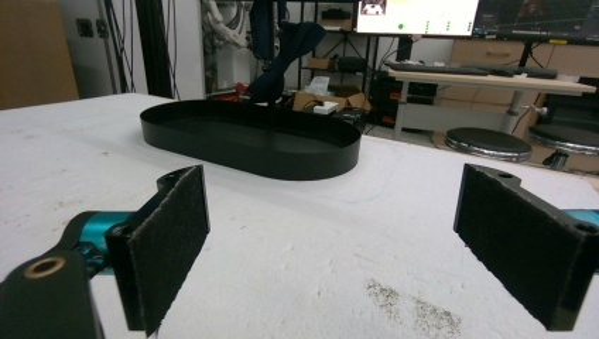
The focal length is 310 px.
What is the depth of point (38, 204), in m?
0.24
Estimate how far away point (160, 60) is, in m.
1.35
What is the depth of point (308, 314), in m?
0.16
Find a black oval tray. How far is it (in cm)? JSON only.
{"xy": [287, 144], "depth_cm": 39.9}
